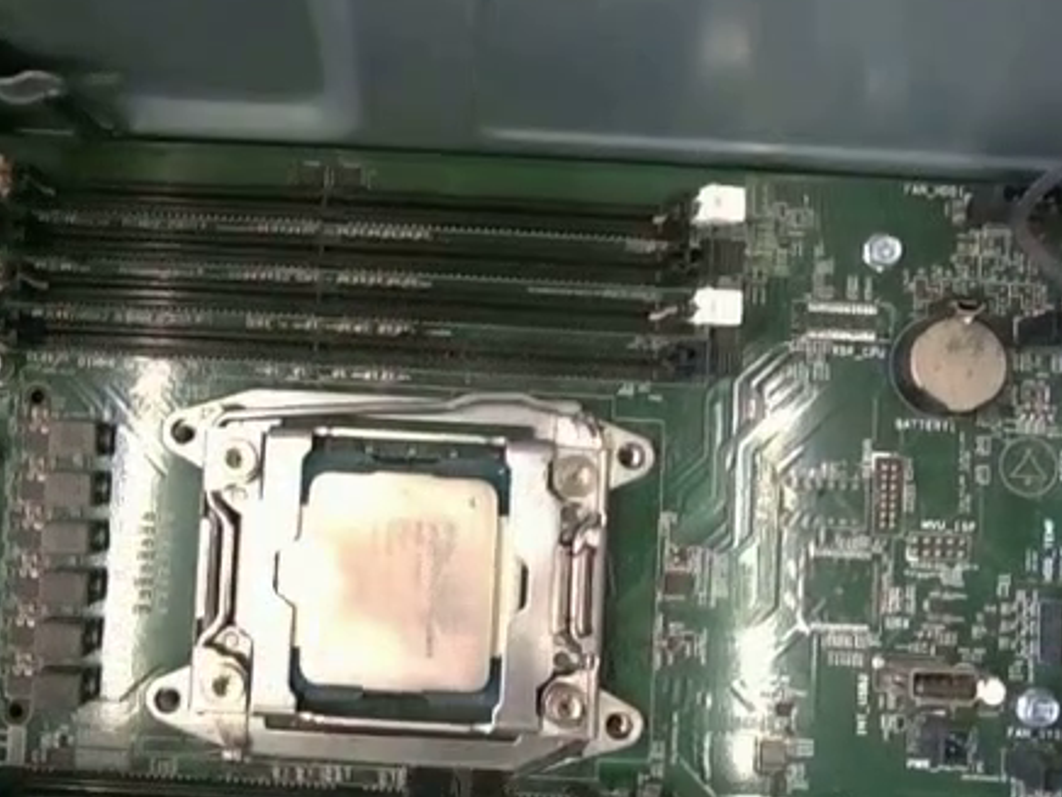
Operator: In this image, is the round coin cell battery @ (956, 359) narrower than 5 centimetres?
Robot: yes
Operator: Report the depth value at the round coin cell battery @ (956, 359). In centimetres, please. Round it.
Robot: 20 centimetres
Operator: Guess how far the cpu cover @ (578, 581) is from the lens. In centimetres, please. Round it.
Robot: 20 centimetres
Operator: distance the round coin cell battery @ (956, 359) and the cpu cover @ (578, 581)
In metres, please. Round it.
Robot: 0.09 metres
